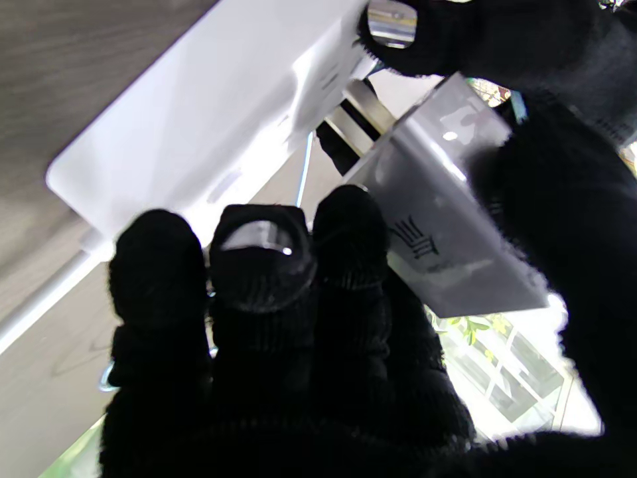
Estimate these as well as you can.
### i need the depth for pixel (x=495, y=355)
75.6 cm

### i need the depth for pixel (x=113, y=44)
8.4 cm

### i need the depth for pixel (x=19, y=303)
12.6 cm

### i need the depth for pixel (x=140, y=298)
6.8 cm

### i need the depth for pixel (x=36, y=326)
14.7 cm

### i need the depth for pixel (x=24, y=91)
7.5 cm

